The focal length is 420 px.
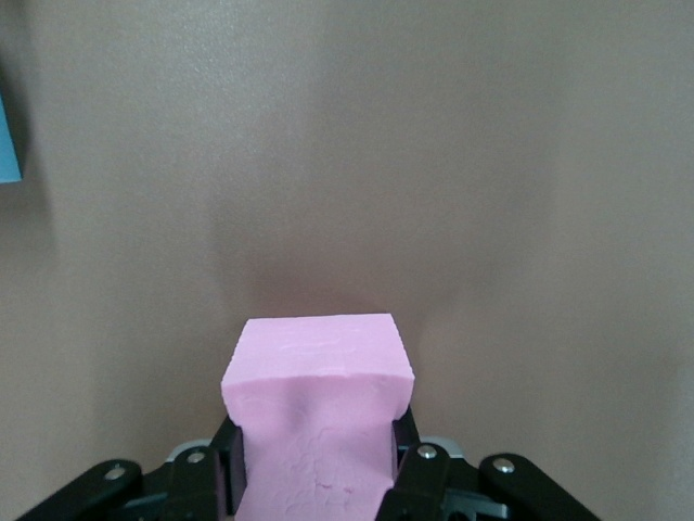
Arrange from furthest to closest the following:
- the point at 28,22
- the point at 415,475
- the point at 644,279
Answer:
the point at 644,279 > the point at 28,22 > the point at 415,475

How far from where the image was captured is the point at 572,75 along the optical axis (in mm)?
179

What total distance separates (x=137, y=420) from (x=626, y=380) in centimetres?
23.5

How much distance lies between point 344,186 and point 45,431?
17.3 cm

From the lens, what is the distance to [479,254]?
0.190m

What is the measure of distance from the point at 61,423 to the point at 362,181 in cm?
17.3

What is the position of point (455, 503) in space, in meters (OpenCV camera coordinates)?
(0.026, 0.060, 0.104)

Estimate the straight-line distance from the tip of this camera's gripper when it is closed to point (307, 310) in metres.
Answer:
0.046

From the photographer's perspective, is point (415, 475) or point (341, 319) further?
point (341, 319)

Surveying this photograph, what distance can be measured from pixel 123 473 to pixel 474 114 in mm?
177

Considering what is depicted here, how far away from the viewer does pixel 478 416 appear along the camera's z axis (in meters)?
0.204

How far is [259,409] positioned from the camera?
124 mm

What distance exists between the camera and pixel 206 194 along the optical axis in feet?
0.579

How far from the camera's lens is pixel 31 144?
6.62 inches

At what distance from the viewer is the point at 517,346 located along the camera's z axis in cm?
19.9

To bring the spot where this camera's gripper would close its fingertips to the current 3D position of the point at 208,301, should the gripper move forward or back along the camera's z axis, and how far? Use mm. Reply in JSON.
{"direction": "forward", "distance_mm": 20}

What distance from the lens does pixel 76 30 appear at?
162 mm

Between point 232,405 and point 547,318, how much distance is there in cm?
14.8

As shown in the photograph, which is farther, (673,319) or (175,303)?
(673,319)

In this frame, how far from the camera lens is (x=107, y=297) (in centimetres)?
18.0

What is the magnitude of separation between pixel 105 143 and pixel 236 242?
0.216 feet

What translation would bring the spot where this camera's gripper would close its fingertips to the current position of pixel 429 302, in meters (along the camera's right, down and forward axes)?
(0.048, -0.041, 0.028)

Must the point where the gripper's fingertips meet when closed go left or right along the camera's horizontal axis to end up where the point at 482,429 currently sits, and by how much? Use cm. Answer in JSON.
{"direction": "right", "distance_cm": 7.6}

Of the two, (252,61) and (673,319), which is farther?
(673,319)

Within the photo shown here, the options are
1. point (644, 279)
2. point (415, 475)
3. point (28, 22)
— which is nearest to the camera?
point (415, 475)

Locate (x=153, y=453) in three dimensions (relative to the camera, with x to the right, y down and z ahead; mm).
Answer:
(-91, 88, 193)

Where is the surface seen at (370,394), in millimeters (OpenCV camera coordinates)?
(6, 40, 126)
